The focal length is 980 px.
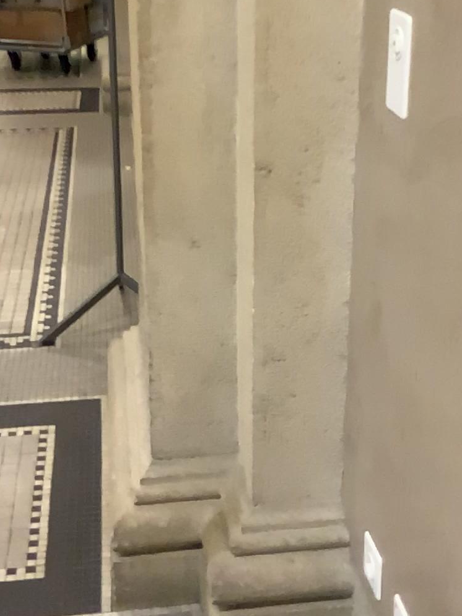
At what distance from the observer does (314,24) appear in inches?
60.1

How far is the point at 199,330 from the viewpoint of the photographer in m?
1.92

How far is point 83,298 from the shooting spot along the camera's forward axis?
3.35 metres

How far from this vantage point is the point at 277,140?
1589 mm

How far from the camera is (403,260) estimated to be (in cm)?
143

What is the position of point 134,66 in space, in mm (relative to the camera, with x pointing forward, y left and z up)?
(1711, 172, 428)

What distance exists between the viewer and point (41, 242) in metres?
3.82

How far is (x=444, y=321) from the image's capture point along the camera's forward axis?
1271mm

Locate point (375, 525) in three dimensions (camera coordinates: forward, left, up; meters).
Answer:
(1.69, -0.24, -0.36)

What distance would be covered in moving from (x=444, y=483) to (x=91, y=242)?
2.45 meters

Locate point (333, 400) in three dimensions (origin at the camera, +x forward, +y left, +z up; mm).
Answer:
(1842, -189, -169)

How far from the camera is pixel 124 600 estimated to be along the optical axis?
6.79ft

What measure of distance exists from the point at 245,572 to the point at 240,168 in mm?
759

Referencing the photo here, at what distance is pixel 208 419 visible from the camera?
6.60 feet
